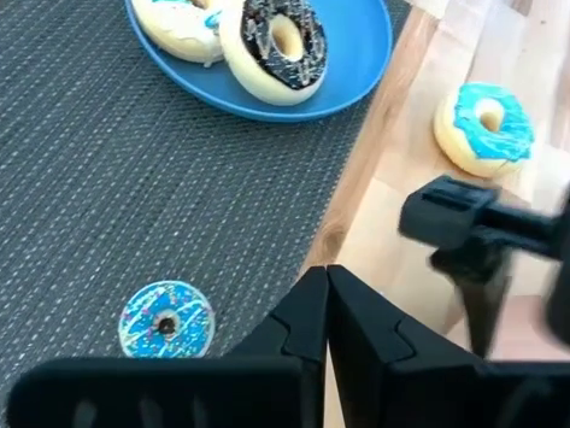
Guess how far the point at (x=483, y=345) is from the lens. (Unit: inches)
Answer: 7.7 in.
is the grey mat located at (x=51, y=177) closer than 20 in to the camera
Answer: Yes.
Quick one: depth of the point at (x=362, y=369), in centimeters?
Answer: 6.9 cm.
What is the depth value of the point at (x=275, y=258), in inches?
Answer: 10.0 in.
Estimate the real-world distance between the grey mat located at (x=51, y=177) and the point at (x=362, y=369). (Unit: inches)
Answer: 9.2 in.
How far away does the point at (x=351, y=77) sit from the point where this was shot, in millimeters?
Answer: 301 mm.
